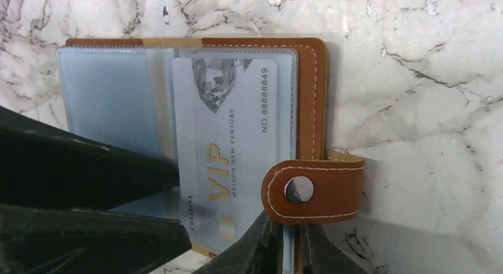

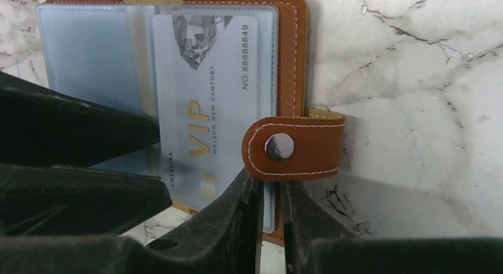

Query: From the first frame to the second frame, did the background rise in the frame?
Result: Yes
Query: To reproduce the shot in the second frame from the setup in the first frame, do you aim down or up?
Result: Down
